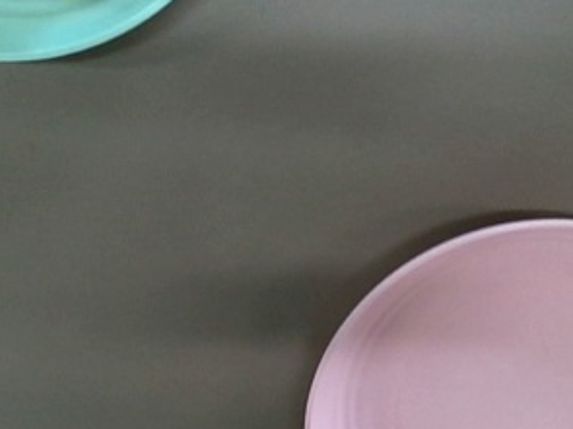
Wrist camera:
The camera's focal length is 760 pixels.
Tell me the distance between the camera and the pink plate at 539,410. (Unit: cm) About 33.4 cm
At what distance from the camera does point 564,387 appear (cm)? About 33.0 cm
For point 564,30 and point 265,329, whose distance to the camera is larger? Point 265,329
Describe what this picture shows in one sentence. A plain grey surface with part of a pink plate at the bottom right and the edge of a turquoise plate at the top left.
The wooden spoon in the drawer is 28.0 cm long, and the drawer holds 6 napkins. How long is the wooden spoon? The wooden spoon is 28.0 cm long.
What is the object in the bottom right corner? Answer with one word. Plate
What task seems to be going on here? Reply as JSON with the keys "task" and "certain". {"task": "possibly moving something between two plates", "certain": false}
